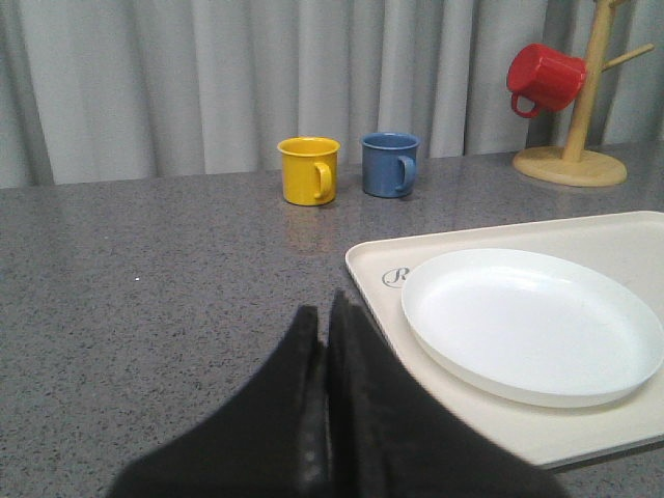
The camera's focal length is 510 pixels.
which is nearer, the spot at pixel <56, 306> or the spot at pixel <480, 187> Going with the spot at pixel <56, 306>.
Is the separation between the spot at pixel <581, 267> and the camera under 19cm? Nope
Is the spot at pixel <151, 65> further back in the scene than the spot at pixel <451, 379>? Yep
